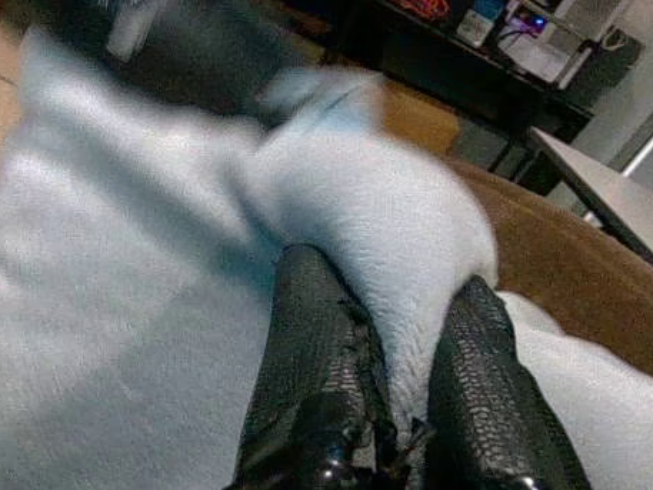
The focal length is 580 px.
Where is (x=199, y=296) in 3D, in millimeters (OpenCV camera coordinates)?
(-24, 10, 109)

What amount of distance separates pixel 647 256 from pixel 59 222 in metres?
0.803

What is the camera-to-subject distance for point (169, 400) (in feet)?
0.325

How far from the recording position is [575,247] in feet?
2.208

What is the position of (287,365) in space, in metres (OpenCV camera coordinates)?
(-0.004, 0.013, 0.064)

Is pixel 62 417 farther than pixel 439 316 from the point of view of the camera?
Yes

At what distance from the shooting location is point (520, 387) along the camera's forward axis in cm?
6.2

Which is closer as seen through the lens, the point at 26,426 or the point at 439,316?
the point at 439,316

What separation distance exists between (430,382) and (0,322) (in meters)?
0.084

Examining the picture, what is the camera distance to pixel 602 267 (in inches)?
25.57

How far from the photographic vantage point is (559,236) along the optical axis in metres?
0.687

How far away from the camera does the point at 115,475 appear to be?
95 millimetres

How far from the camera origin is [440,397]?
0.062m

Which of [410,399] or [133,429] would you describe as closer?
[410,399]

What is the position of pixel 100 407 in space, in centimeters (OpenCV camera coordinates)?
(-3.8, 2.8, 9.9)

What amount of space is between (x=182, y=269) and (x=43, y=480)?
42 mm

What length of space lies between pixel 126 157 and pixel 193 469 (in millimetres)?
62

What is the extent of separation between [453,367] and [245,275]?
0.052 meters

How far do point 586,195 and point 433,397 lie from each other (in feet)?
3.003

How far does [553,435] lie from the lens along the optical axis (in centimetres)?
6.1

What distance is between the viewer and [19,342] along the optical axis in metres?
0.105
